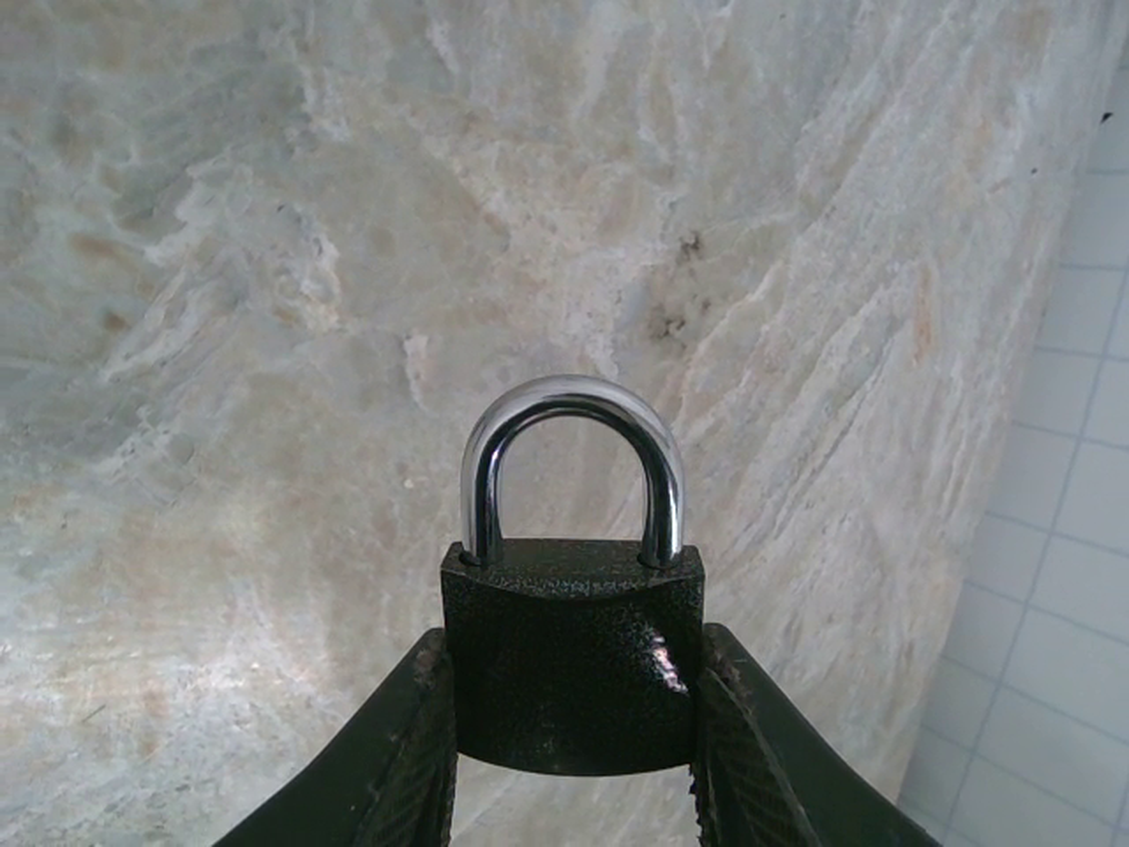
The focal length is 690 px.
5 cm of clearance, enough for the black lock at column 574, row 636? (yes/no)
=> Yes.
What's the biggest dimension of the black lock at column 574, row 636?
=> 4.8 cm.
Please determine how far apart the black lock at column 574, row 636 and the silver shackle at column 593, row 397 are.
=> 2.7 cm.
Looking at this photo, what's the depth of the black lock at column 574, row 636?
=> 7.9 cm.
